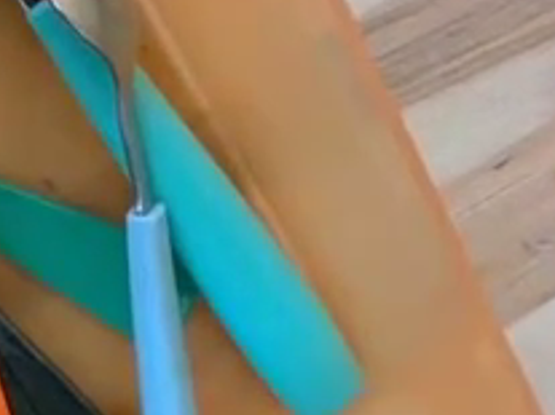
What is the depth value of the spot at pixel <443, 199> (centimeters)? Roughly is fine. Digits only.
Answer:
21
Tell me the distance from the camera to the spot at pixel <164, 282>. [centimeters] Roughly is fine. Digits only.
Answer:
16
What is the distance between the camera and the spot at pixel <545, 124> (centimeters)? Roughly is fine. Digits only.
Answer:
21
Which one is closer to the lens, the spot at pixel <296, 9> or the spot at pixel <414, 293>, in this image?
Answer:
spot at pixel <296, 9>
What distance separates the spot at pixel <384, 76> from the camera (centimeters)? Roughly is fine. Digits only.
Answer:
19
